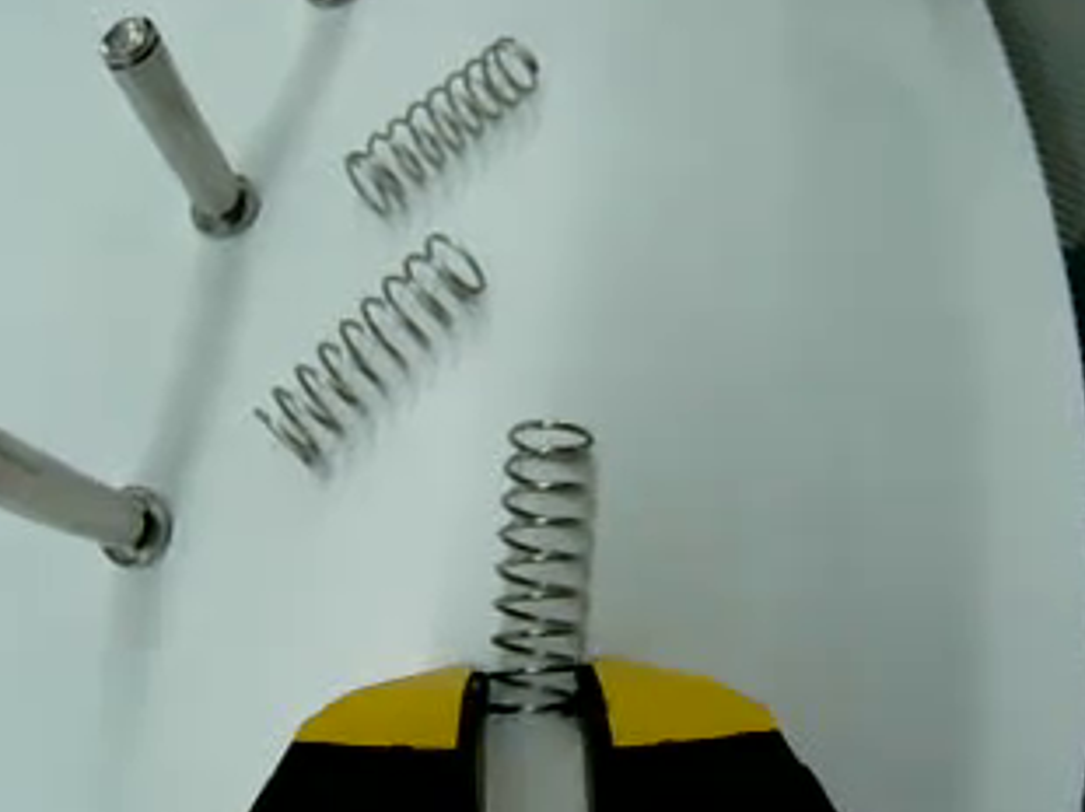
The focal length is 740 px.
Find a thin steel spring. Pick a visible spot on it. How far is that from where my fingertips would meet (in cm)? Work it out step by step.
Where the fingertips would meet: pixel (539, 670), depth ~ 11.6 cm
Thin steel spring: pixel (547, 470), depth ~ 14.2 cm
Forward = object depth - fingertip depth = 14.2 - 11.6 = 2.6 cm
Right of the fingertips ~ 0.2 cm
Down from the fingertips ~ -3.0 cm
Total distance = sqrt(forward**2 + right**2 + down**2) = sqrt(2.6**2 + 0.2**2 + (-3.0)**2) = 4.0 cm
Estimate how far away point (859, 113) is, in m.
0.179
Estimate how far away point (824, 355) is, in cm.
15.0
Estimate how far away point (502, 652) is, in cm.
12.7
